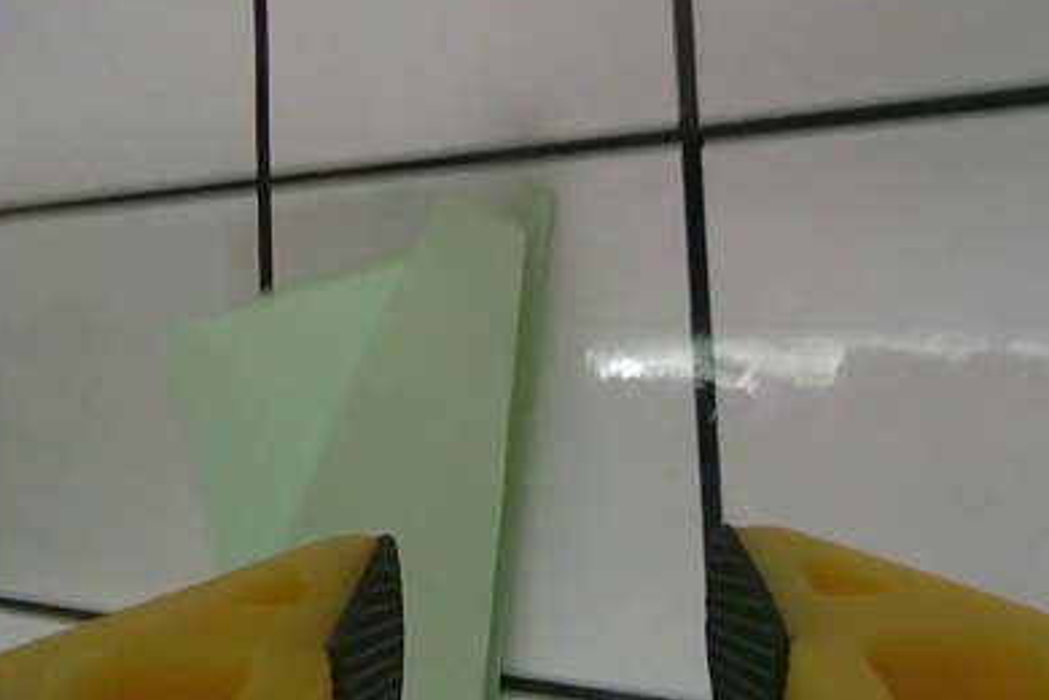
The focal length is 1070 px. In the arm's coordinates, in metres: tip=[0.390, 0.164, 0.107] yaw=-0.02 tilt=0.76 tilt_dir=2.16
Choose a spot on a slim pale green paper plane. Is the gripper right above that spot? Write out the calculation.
Slim pale green paper plane: pixel (356, 405)
Where the gripper would land: (824, 466)
Gap right in the picture ≈ -0.094 m
Gap up in the picture ≈ 0.009 m
Picture right, in the arm's axes = (cos(yaw), sin(yaw)) = (cos(-0.02), sin(-0.02)) = (1.000, -0.020)
Picture up, in the arm's axes = (-sin(yaw), cos(yaw)) = (0.020, 1.000)
Move = gap right × picture right + gap up × picture up = -0.094 × (1.000, -0.020) + 0.009 × (0.020, 1.000) = (-0.094, 0.011) m
New position = tip + move = (0.390, 0.164) + (-0.094, 0.011) = (0.296, 0.175) m
Length of the move = √((-0.094)² + 0.011²) = 0.095 m
Lined up (within 0.02 m)? 0.095 ≥ 0.02, so no
